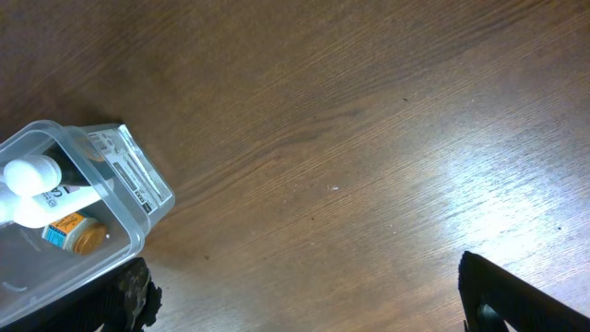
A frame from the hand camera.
**What left-right shift would put the TCP in line with the white cap @ x=31, y=171?**
Left by 19.7 cm.

**How far is the white cap @ x=31, y=171 in front of your fingers, counting only the gripper's forward direction?**
12.7 cm.

